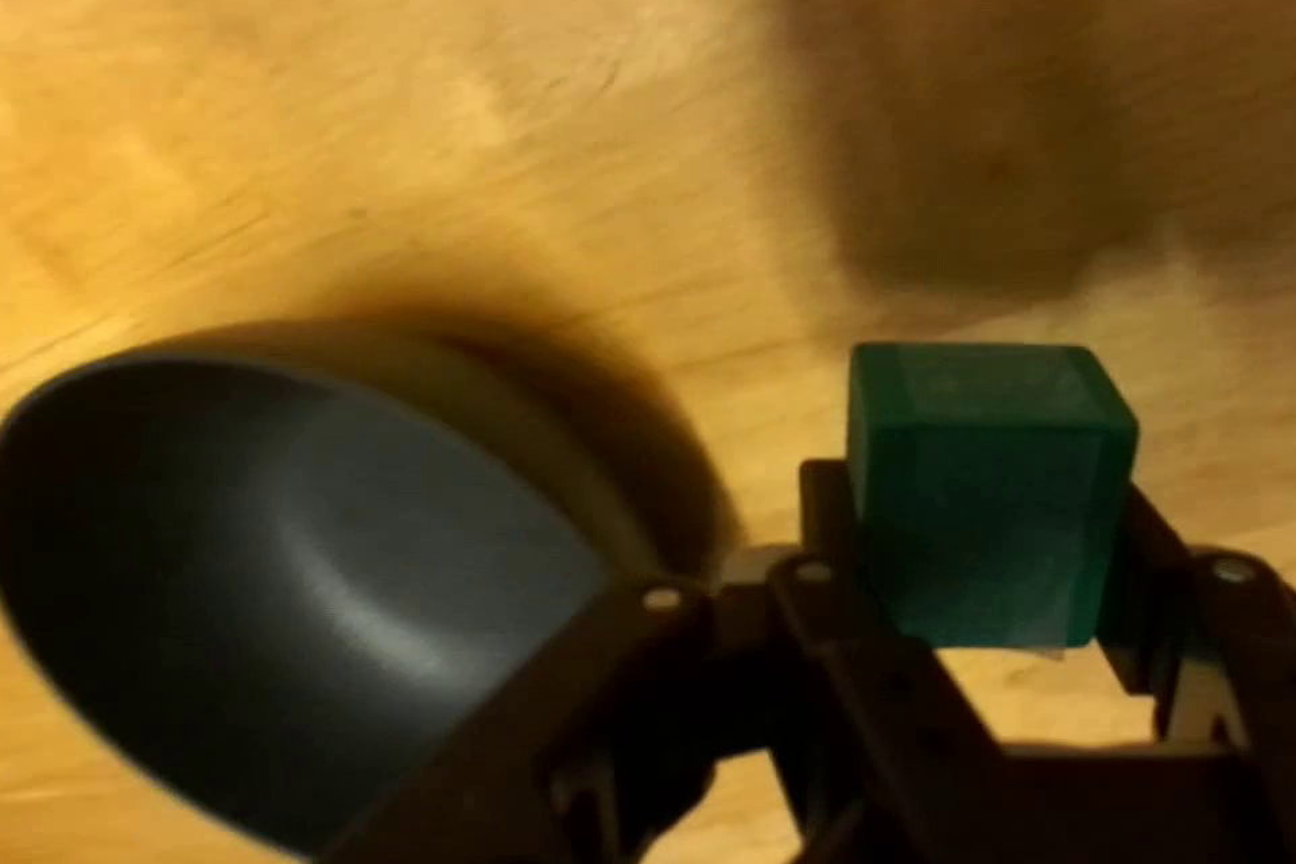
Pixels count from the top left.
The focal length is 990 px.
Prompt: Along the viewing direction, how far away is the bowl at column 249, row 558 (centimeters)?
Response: 29.5 centimeters

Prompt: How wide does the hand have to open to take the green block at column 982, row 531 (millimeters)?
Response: 38 millimeters

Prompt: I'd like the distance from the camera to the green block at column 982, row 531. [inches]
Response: 5.5 inches

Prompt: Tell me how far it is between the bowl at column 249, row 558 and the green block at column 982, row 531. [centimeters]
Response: 24.4 centimeters

